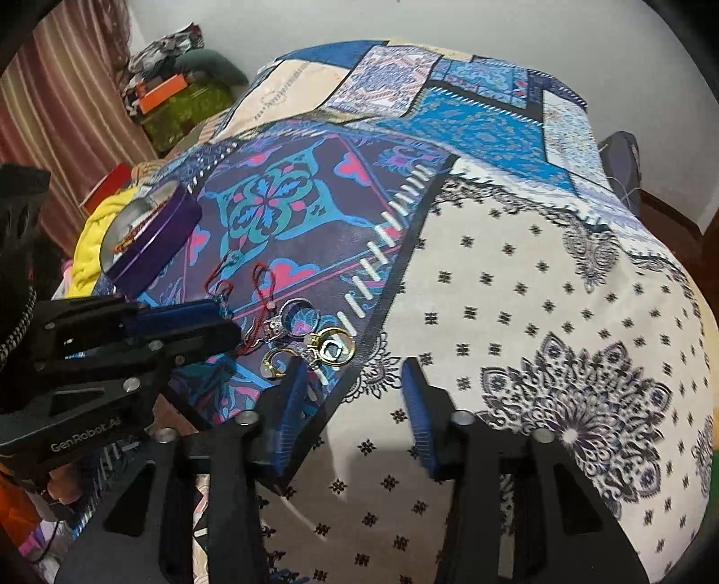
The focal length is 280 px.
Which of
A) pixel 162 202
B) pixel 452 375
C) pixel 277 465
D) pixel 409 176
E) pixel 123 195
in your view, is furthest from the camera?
pixel 123 195

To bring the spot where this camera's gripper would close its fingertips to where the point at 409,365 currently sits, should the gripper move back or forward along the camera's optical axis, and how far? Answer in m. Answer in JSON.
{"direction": "back", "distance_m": 0.022}

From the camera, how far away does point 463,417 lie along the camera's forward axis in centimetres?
7.3

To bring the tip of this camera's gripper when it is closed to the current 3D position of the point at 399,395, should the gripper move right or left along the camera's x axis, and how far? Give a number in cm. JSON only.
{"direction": "right", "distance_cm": 2.2}

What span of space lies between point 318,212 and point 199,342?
9.9 cm

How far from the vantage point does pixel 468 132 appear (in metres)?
0.325

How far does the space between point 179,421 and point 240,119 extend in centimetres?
51.8

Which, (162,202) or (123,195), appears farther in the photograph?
(123,195)

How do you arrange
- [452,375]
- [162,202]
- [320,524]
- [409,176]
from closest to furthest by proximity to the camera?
[320,524]
[452,375]
[409,176]
[162,202]

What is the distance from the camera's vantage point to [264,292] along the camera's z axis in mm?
154

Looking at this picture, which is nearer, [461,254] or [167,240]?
[461,254]

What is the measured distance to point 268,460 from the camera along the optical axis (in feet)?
0.212

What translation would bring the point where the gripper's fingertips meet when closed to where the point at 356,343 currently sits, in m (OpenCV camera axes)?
(0.002, -0.013, 0.008)

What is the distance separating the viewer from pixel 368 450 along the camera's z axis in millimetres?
108

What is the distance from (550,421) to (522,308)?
5.9 centimetres

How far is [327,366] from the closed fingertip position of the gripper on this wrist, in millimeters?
13

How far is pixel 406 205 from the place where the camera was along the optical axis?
151 mm

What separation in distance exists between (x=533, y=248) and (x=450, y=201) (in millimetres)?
56

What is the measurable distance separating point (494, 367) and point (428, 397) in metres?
0.053

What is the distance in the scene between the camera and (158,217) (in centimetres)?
16.1

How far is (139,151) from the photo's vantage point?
46.98 inches

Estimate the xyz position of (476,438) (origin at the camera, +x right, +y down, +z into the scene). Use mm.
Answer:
(34, 38, 63)

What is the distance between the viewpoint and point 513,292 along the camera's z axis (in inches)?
4.98

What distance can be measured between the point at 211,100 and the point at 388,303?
5.765 ft

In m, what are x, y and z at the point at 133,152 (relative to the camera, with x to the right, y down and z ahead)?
(-1.372, -0.917, 1.165)

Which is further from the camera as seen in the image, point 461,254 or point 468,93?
point 468,93

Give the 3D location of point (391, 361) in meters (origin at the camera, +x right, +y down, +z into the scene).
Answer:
(0.020, 0.031, 0.132)
